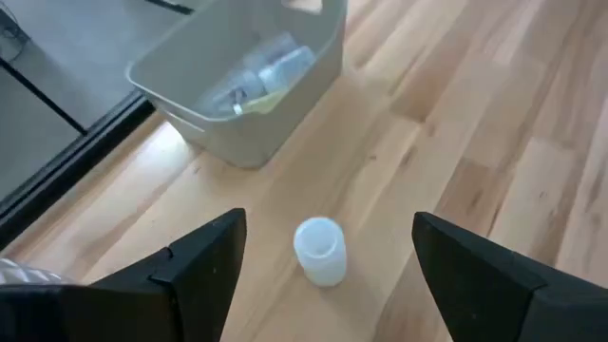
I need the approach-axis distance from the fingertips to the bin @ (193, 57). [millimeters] 256 mm.
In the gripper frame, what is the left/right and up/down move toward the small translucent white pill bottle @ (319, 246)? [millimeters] Left 2 mm, down 51 mm.
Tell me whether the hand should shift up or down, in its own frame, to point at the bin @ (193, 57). Up.
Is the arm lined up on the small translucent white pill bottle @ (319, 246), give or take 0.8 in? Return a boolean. False
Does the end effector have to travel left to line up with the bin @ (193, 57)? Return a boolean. True
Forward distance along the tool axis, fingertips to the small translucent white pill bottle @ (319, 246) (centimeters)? 6.6 cm.
